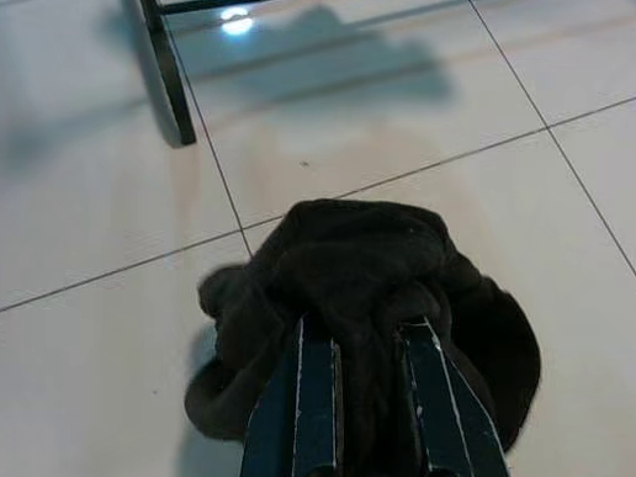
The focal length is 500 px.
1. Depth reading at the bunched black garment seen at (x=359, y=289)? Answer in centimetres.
9.5 cm
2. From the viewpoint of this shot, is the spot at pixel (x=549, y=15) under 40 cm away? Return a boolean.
false
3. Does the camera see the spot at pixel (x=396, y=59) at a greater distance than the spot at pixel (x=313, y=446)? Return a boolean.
true
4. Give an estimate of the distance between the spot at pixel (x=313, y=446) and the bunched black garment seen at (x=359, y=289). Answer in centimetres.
3.4 cm
